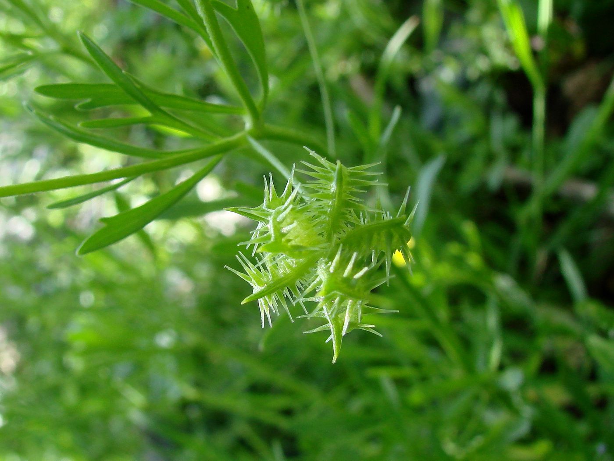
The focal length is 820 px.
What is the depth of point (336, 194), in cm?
5.6
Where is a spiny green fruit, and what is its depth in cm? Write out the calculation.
Position in the image: (322, 248)
Edges: (290, 318), (353, 167)
Span in the image = √((353 - 290)² + (318 - 167)²) = 164 px
Physical span ≈ 1.1 cm
Depth = focal length × physical span / span in the image = 820 × 1.1 / 164 = 5.5 cm
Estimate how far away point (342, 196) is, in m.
0.057
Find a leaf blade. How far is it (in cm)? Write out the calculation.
Position in the image: (142, 214)
Edges: (78, 253), (220, 158)
Span in the image = √((220 - 78)² + (253 - 158)²) = 171 px
Physical span ≈ 1.5 cm
Depth = focal length × physical span / span in the image = 820 × 1.5 / 171 = 7.2 cm
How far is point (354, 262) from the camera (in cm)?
5.6
